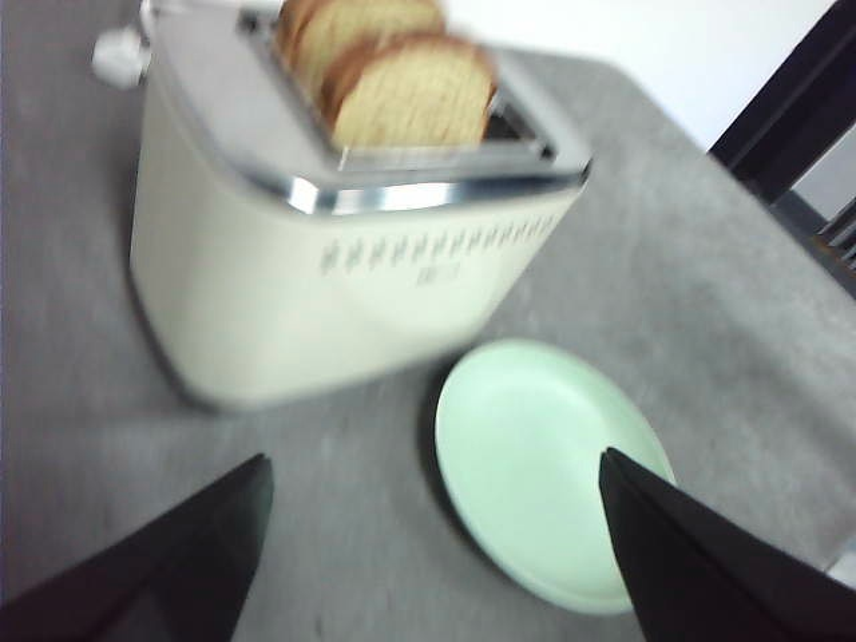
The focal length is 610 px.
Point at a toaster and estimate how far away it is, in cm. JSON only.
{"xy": [301, 266], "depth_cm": 28.8}
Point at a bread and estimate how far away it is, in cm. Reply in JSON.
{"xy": [411, 90], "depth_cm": 31.0}
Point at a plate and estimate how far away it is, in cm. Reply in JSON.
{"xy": [530, 415], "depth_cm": 49.3}
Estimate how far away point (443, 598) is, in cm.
36.7
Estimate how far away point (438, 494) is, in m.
0.412
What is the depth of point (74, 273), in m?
0.406
